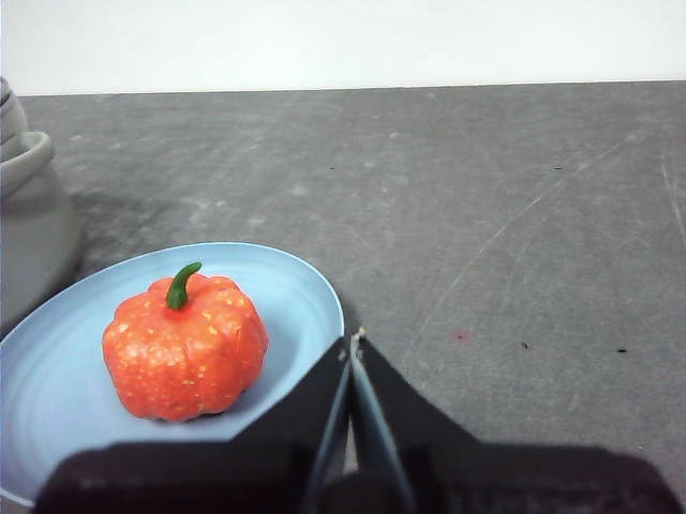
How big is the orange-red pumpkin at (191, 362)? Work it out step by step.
Real span ≈ 7.9 cm
Edge pixels: (158, 279), (212, 413)
Span in the image = √((212 − 158)² + (413 − 279)²) = 144 px
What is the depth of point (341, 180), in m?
0.478
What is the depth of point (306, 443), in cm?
7.5
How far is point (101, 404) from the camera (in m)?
0.268
